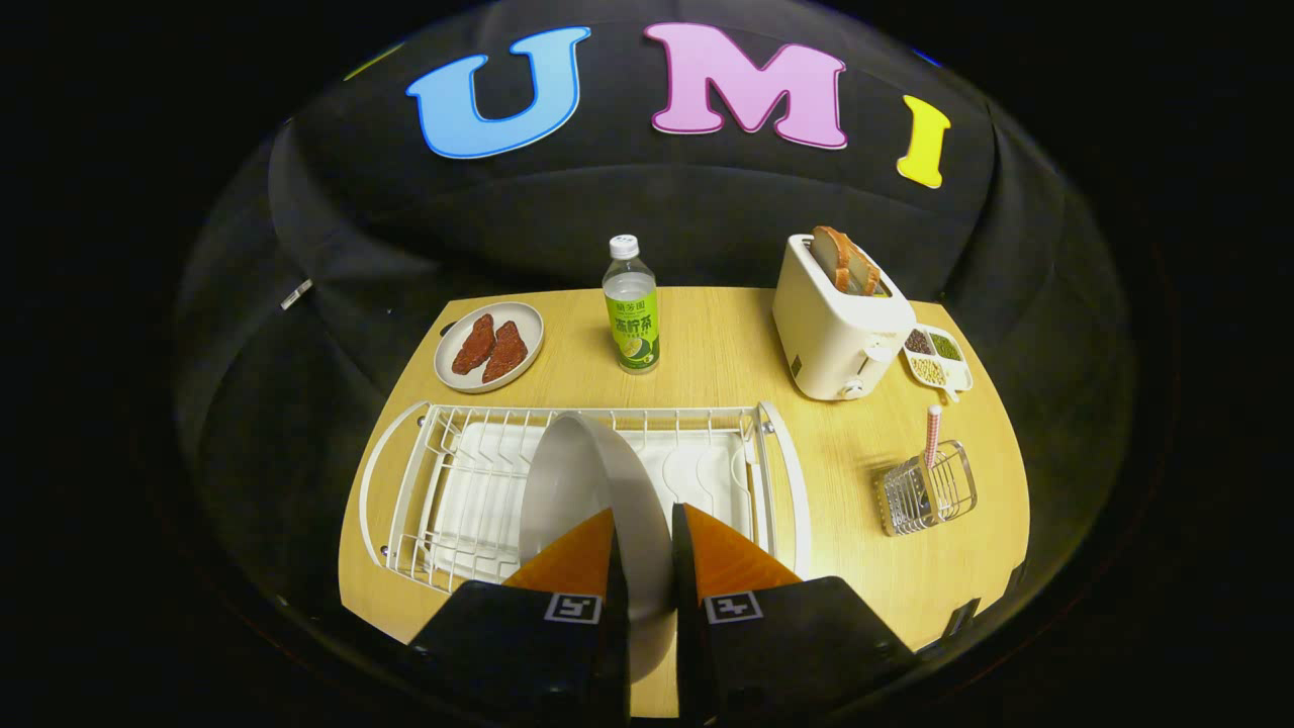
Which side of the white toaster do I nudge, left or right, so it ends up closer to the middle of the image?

right

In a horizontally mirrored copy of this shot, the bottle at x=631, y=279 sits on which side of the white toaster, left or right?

right

